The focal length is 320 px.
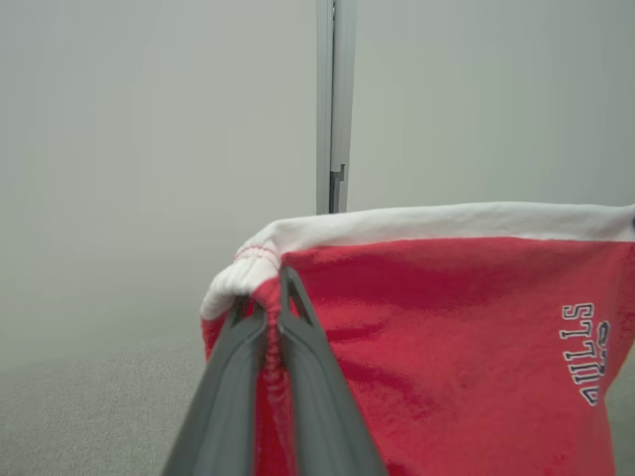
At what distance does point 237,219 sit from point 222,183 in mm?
79

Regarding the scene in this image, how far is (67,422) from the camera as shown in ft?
0.840

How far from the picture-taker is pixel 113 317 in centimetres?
64.9

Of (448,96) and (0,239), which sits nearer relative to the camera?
(0,239)

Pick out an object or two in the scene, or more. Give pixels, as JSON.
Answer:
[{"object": "garment", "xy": [450, 344]}]

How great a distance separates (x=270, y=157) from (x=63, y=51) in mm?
377

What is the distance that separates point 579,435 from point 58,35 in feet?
2.448

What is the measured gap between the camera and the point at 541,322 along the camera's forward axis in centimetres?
19.9

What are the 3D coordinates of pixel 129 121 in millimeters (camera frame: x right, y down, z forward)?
(-326, -203, 535)

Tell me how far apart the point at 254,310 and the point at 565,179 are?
1.038m

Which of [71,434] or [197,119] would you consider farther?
[197,119]

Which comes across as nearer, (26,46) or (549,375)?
(549,375)

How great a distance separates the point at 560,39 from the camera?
2.399ft

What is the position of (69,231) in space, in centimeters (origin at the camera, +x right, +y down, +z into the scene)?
(-46.8, -1.3, 56.1)

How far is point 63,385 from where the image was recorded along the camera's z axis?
30.2 cm

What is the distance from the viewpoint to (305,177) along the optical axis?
0.676m

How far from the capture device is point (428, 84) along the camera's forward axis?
68.2 cm

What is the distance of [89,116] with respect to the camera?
51.2 cm
